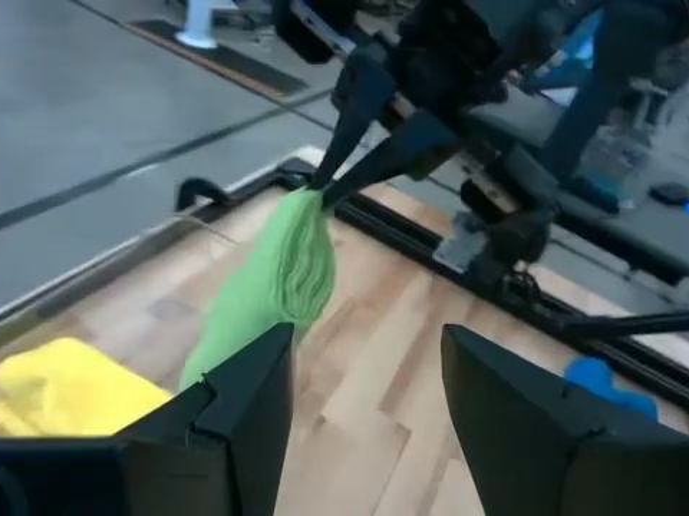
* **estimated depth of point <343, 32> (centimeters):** 25.7
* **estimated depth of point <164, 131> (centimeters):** 256.6
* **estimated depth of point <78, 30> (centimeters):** 323.6
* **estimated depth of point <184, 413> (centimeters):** 6.3
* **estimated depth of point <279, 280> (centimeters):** 19.3
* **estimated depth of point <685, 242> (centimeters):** 90.7
